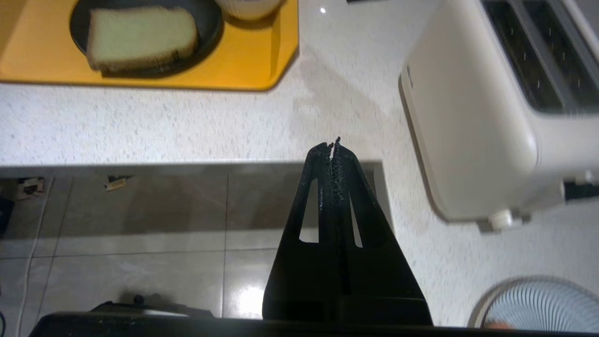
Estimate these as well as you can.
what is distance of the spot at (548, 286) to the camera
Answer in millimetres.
~324 mm

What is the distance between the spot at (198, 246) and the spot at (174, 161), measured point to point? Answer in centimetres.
~86.7 cm

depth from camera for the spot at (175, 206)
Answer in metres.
~1.190 m

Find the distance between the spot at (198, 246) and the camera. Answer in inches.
~44.9 in

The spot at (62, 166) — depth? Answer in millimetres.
~352 mm

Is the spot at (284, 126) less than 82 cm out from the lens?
yep

